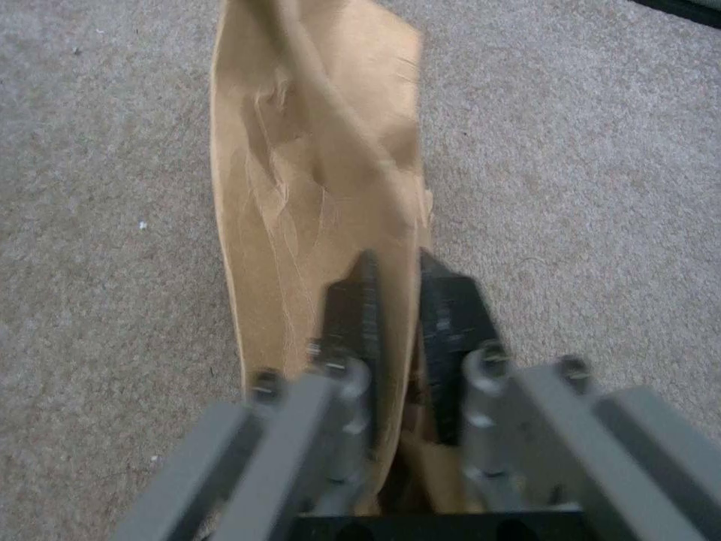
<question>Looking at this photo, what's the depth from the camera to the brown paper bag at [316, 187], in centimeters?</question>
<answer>16.9</answer>
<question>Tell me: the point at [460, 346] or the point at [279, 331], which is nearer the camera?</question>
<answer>point at [460, 346]</answer>
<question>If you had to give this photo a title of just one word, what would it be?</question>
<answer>Grasp</answer>
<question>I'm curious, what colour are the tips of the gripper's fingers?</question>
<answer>The tips of the gripper's fingers are black.</answer>
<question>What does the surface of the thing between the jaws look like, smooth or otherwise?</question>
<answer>It is creased and wrinkled, with folds running along it.</answer>
